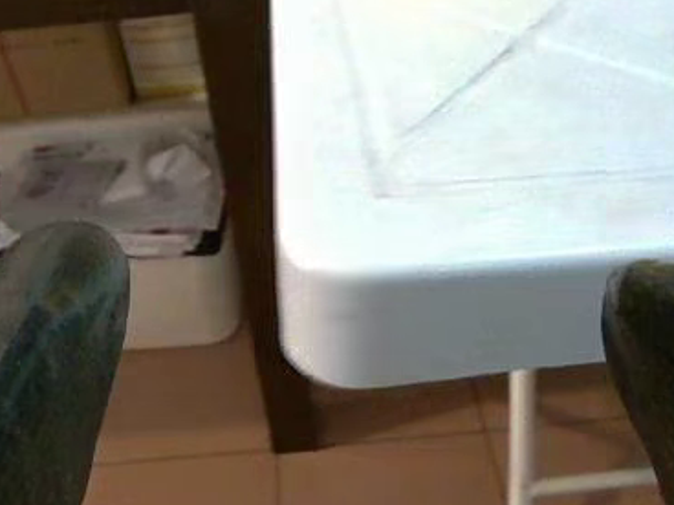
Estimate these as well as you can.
Input: what depth is the surface at (x=251, y=469) at
Output: It's roughly 99.1 cm from the lens.
Input: Can you see whether the surface at (x=352, y=463) or the surface at (x=453, y=32) is farther from the camera?
Output: It would be the surface at (x=352, y=463).
Input: Give the 3D distance separating the surface at (x=352, y=463) and the surface at (x=251, y=469).
Output: Somewhere around 13.3 cm.
Input: What depth does the camera see the surface at (x=61, y=496) at?
Output: Close to 7.8 cm.
